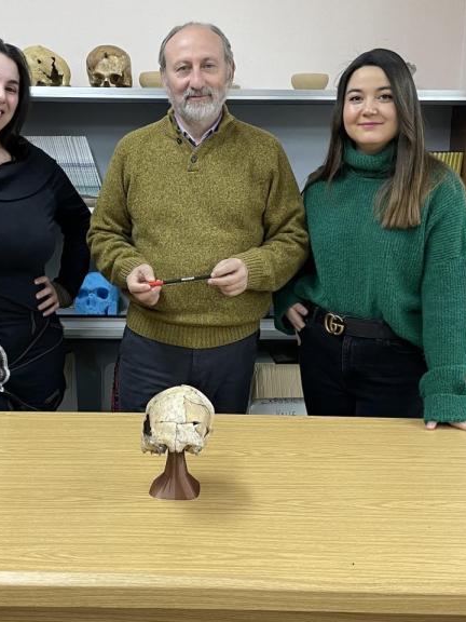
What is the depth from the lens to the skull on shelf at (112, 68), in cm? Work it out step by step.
Edges: (85, 66), (131, 66)
Actual span across the view ≈ 14.6 cm
Span in the image = 131 - 85 = 46 px
Focal length ≈ 700 px
Distance = focal length * actual span / span in the image = 700 * 14.6 / 46 = 222.2 cm
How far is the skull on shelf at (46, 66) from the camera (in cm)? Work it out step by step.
Edges: (22, 49), (69, 85)
Actual span across the view ≈ 18.8 cm
Span in the image = sqrt((69 - 22)^2 + (85 - 49)^2) = 59 px
Distance = focal length * actual span / span in the image = 700 * 18.8 / 59 = 223.1 cm
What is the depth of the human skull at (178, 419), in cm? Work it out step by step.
Edges: (142, 420), (213, 420)
Actual span across the view ≈ 10.6 cm
Span in the image = 213 - 142 = 71 px
Distance = focal length * actual span / span in the image = 700 * 10.6 / 71 = 104.5 cm
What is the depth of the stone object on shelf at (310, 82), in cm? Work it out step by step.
Edges: (290, 81), (329, 81)
Actual span across the view ≈ 12.4 cm
Span in the image = 329 - 290 = 39 px
Distance = focal length * actual span / span in the image = 700 * 12.4 / 39 = 222.6 cm
